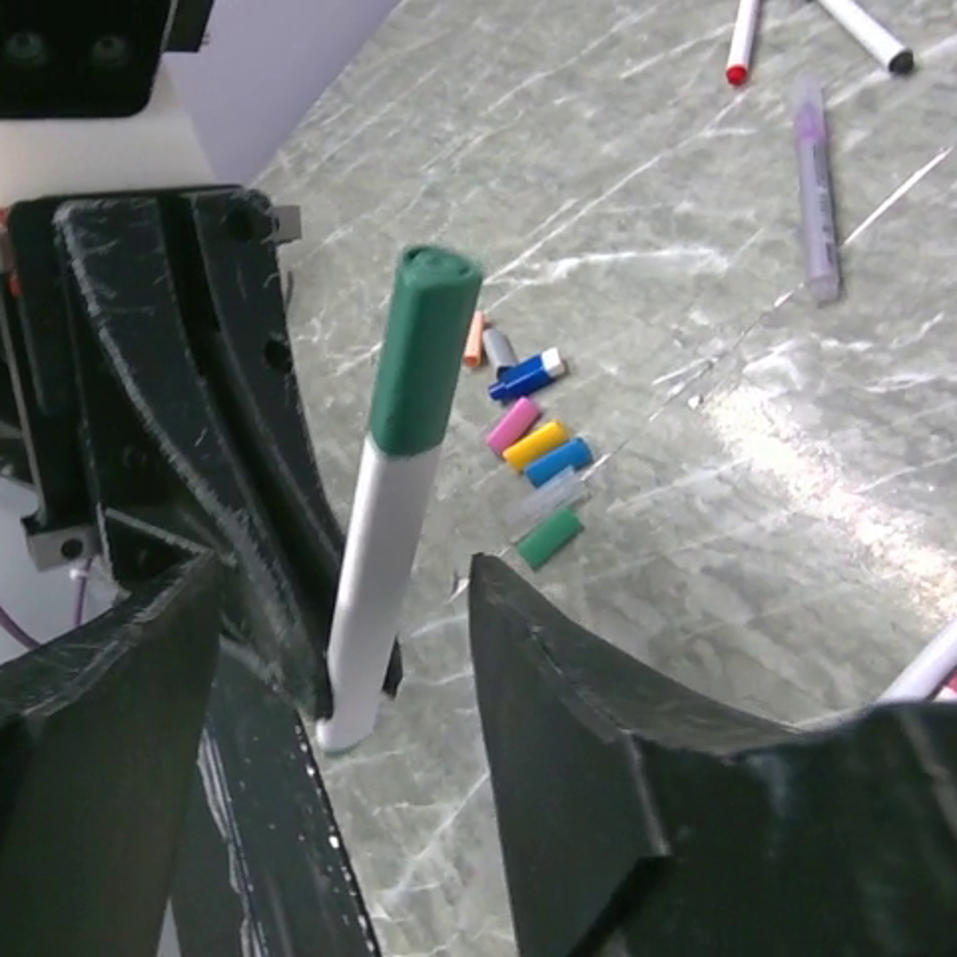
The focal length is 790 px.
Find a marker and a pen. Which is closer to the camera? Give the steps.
Marker: pixel (437, 284), depth ≈ 10.3 cm
Pen: pixel (808, 118), depth ≈ 34.9 cm
Compare the depths: 10.3 < 34.9
Answer: marker
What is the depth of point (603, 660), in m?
0.093
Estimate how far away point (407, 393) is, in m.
0.114
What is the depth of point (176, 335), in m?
0.178
